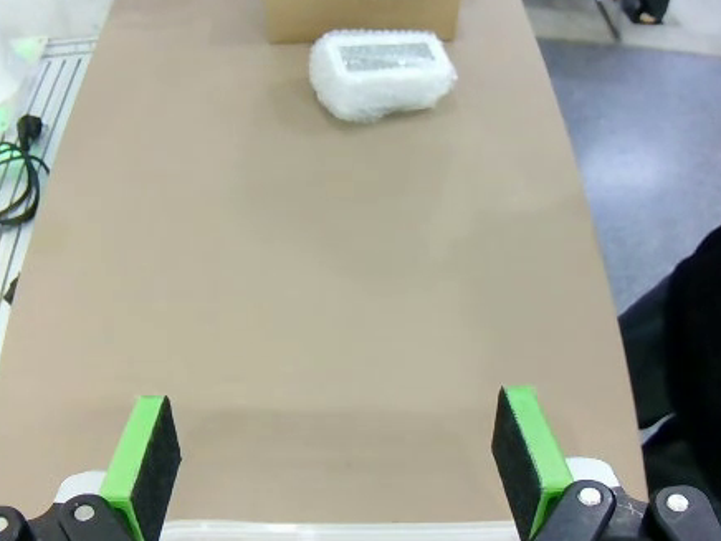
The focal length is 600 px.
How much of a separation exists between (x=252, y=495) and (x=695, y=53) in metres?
2.557

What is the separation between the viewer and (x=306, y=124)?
65.9 centimetres

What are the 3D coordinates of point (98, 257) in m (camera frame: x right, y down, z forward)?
(-0.263, -0.011, 0.568)

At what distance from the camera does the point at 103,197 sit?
0.605 meters

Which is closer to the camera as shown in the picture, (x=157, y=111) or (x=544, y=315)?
(x=544, y=315)

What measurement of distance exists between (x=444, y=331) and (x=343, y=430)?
0.128 metres

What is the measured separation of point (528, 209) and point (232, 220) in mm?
304

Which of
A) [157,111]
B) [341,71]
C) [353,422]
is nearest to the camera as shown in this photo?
[353,422]

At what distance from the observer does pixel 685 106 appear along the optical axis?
2.017m

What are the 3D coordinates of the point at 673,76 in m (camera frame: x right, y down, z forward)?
(1.263, -0.750, 2.101)

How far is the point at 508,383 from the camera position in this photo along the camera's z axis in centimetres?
51.7

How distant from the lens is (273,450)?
48.3 centimetres

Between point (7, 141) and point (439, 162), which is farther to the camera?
point (7, 141)

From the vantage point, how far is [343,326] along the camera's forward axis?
54.1 cm

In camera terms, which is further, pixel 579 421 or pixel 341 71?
pixel 341 71

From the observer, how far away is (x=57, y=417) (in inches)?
19.13

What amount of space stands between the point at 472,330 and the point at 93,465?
357 mm

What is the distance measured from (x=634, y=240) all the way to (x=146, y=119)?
4.939 ft

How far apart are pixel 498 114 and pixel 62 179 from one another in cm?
50.7

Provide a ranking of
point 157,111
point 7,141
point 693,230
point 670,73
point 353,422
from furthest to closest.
point 670,73 → point 693,230 → point 7,141 → point 157,111 → point 353,422

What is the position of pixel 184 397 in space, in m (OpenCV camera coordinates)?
(-0.152, 0.112, 0.502)

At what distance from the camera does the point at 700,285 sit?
0.635 m

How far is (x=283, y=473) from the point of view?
0.473 meters
